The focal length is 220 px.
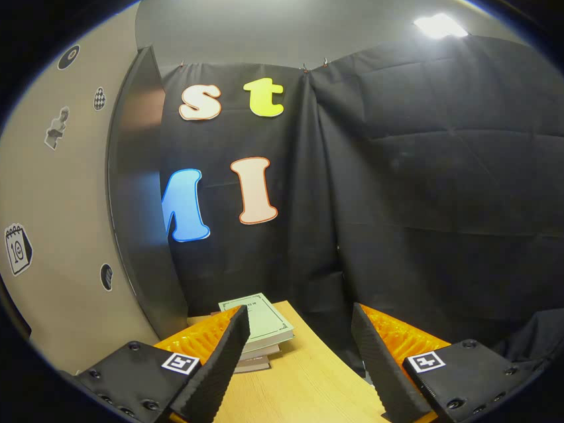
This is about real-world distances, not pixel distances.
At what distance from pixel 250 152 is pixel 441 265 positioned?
0.879 m

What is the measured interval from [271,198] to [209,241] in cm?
31.7

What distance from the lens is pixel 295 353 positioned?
49.2cm

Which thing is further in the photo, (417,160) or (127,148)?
(417,160)

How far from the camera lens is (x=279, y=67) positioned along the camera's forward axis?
915 mm

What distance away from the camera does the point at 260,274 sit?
2.768 ft

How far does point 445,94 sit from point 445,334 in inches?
39.00

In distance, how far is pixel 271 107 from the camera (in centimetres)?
88.7

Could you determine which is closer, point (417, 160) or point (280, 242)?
point (417, 160)

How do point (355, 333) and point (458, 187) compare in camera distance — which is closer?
point (355, 333)

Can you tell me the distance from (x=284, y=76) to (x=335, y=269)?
114.9cm

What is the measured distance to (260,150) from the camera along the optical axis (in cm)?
86.0

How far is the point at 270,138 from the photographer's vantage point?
87.8cm

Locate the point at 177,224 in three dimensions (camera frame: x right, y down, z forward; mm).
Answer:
(-394, 50, 722)

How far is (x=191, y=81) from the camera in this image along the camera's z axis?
76.0 cm

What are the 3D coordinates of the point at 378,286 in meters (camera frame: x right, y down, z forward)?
(0.387, 0.343, 0.742)

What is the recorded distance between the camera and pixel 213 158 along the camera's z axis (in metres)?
0.793
